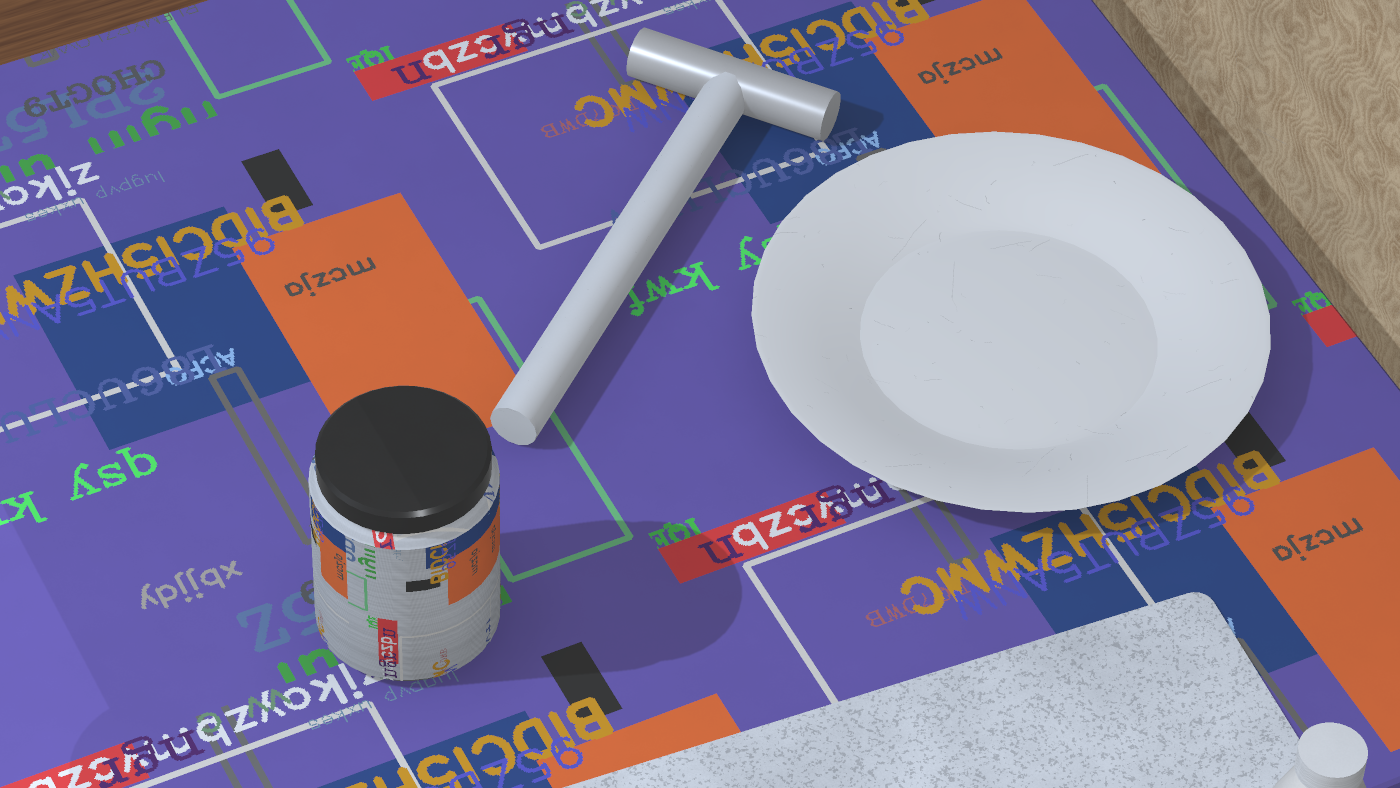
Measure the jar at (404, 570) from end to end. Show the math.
True size ≈ 14.0 cm
Edges: (404, 386), (404, 680)
Size in the image = 680 − 386 = 294 px
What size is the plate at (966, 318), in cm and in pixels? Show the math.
True size ≈ 25.6 cm
Edges: (752, 304), (1269, 339)
Size in the image = √((1269 − 752)² + (339 − 304)²) = 518 px
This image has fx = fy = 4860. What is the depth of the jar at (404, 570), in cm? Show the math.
Depth = focal length × true size / size in the image = 4860 × 14.0 / 294 = 231.4 cm
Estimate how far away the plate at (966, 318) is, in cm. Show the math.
Depth = focal length × true size / size in the image = 4860 × 25.6 / 518 = 240.2 cm
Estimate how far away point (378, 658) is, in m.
2.25
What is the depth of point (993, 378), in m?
2.40
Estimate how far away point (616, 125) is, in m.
2.52
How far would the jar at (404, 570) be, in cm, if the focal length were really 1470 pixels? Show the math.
Depth = focal length × true size / size in the image = 1470 × 14.0 / 294 = 70.0 cm
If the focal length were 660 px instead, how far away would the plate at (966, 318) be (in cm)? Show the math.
Depth = focal length × true size / size in the image = 660 × 25.6 / 518 = 32.6 cm
